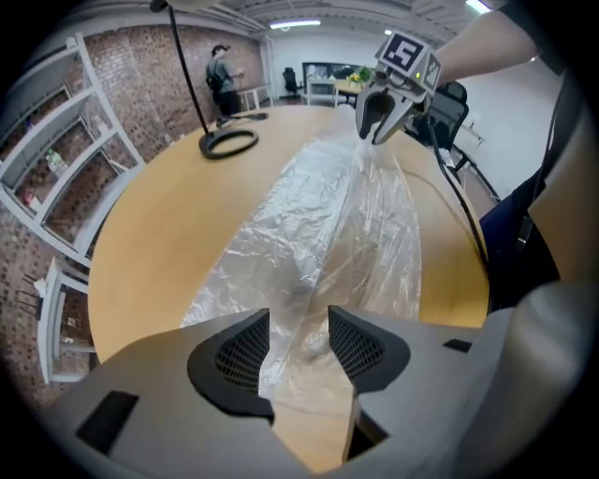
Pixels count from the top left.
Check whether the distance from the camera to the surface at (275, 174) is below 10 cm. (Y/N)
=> N
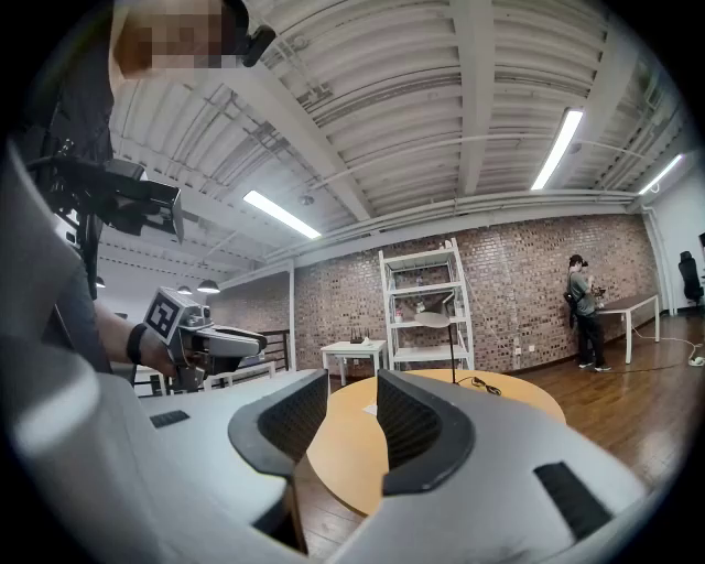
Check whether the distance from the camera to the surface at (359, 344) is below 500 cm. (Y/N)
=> Y
